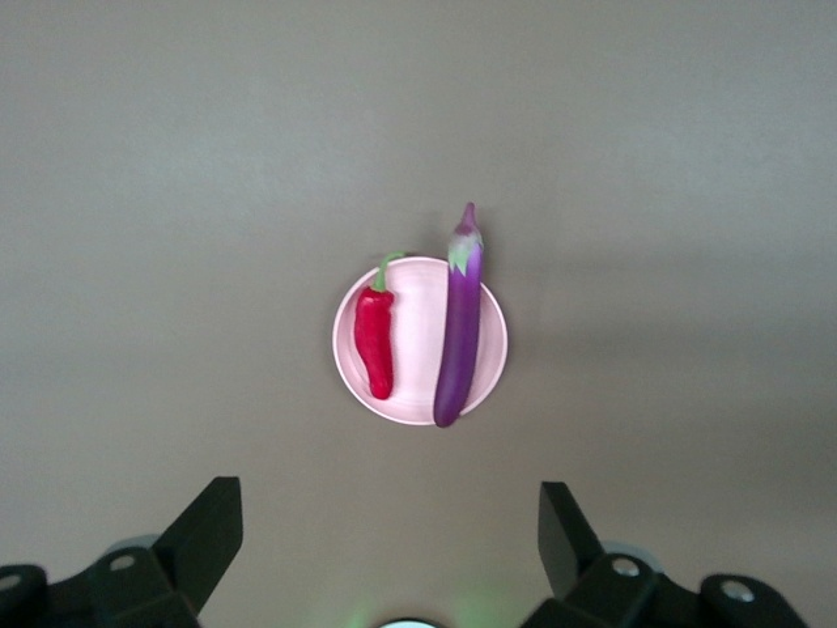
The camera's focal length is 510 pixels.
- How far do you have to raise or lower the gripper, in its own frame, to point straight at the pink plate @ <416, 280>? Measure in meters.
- Up: 0.070 meters
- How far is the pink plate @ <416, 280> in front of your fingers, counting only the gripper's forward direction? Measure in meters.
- 0.430 meters
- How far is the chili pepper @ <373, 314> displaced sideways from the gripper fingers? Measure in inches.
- Left: 1.7 inches
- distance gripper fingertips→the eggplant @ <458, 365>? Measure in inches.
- 15.1 inches
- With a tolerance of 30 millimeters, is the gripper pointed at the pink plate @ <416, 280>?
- No
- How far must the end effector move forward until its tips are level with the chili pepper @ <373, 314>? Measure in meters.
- 0.396 meters
